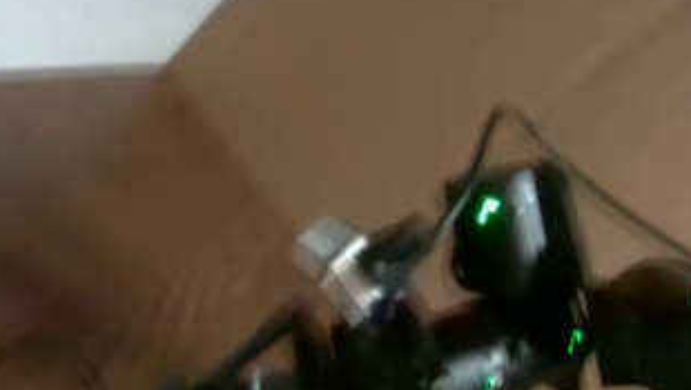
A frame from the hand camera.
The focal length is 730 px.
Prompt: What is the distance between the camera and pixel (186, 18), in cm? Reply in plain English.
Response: Pixel (186, 18) sits 99.5 cm from the camera.

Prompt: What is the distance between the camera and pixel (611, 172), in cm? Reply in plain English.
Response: Pixel (611, 172) sits 94.0 cm from the camera.

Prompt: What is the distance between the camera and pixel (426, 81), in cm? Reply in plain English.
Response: Pixel (426, 81) sits 97.3 cm from the camera.

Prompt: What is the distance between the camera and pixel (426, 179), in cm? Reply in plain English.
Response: Pixel (426, 179) sits 100.5 cm from the camera.

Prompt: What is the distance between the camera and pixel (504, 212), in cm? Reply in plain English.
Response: Pixel (504, 212) sits 40.4 cm from the camera.

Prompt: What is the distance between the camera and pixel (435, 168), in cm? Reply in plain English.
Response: Pixel (435, 168) sits 99.7 cm from the camera.

